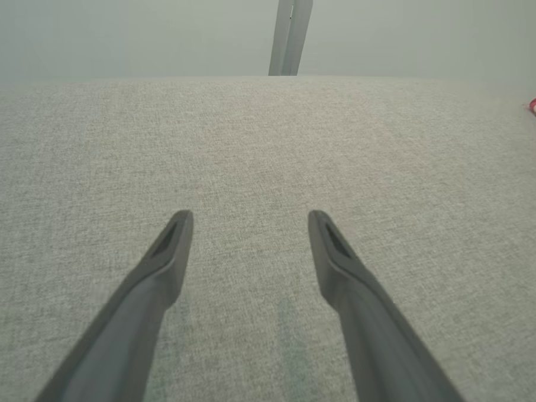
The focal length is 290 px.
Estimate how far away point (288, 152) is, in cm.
21.1
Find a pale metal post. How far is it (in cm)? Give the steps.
Position in the image: (290, 36)
Opposite edges: (273, 35), (305, 40)
Size in the image = sqrt((305 - 273)**2 + (40 - 35)**2) = 32 px
Physical size ~ 7.2 cm
Depth = focal length * physical size / size in the image = 290 * 7.2 / 32 = 65.2 cm
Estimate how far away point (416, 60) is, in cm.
72.1
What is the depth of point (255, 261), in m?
0.14
